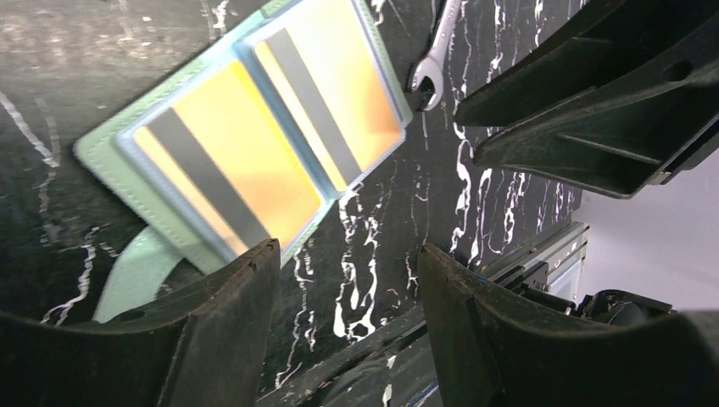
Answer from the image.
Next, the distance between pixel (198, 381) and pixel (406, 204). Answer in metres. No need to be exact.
0.21
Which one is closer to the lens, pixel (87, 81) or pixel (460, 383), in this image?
pixel (460, 383)
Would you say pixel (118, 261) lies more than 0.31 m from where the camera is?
No.
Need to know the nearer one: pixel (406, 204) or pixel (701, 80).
pixel (701, 80)
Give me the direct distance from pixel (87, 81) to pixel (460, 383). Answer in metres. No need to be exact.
0.16
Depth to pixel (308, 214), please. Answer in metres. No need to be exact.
0.20
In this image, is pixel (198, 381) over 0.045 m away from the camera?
Yes.
